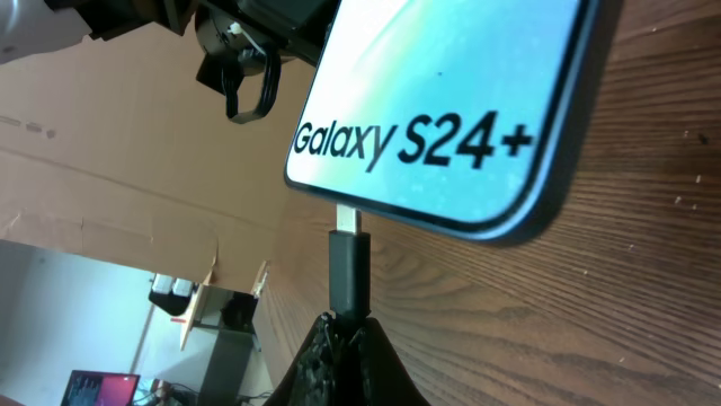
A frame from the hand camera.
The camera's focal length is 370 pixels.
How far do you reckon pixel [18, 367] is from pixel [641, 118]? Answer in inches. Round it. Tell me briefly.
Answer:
~153 inches
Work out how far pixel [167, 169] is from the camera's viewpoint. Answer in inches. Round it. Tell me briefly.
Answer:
Roughly 27 inches from the viewpoint.
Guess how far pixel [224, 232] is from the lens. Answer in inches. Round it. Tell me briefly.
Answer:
I'd say 29 inches.
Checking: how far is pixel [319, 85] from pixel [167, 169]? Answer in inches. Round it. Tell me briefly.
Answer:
Estimated: 27 inches.
